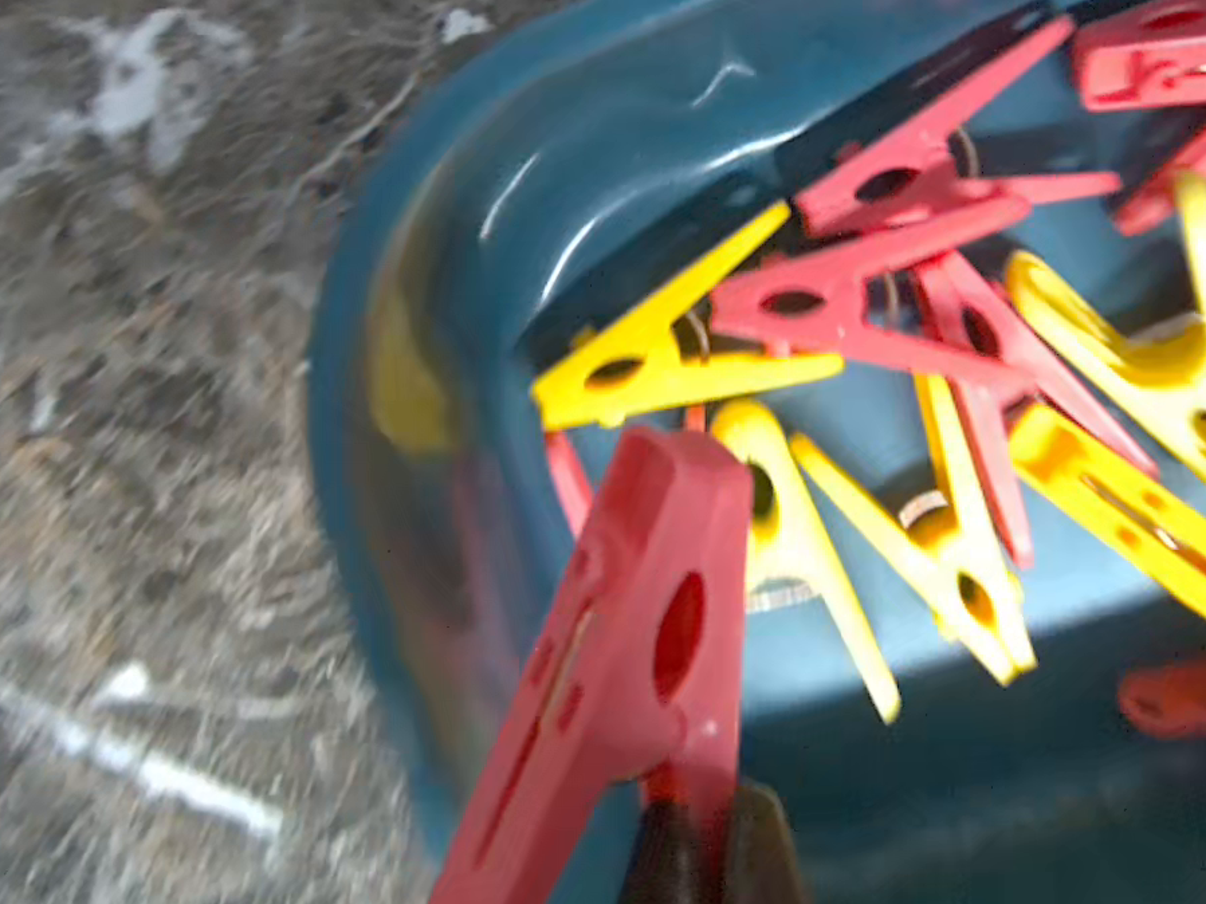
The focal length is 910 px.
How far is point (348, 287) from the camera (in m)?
0.109
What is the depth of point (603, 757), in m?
0.078
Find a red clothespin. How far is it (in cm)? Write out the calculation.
Position in the image: (627, 695)
Edge pixels: (506, 719), (728, 812)
Span in the image = sqrt((728 - 506)^2 + (812 - 719)^2) = 241 px
Real span ≈ 2.2 cm
Distance = focal length * real span / span in the image = 910 * 2.2 / 241 = 8.3 cm
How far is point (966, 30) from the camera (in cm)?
16.6
